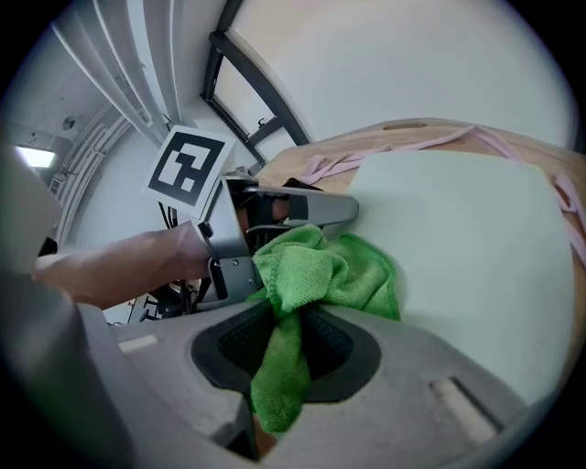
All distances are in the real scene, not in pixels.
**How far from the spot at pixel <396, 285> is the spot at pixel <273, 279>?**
~100 millimetres.

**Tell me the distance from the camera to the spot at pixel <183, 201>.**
~78 millimetres.

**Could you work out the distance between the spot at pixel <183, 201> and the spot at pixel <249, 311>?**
~84 millimetres.

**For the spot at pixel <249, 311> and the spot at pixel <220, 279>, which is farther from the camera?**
The spot at pixel <220, 279>.

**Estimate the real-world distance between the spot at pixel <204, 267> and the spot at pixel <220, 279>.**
~19 millimetres.

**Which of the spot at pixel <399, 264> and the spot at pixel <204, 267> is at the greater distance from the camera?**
The spot at pixel <204, 267>.

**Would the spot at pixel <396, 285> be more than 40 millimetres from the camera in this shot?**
Yes.

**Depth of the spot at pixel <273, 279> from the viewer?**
~97 millimetres.

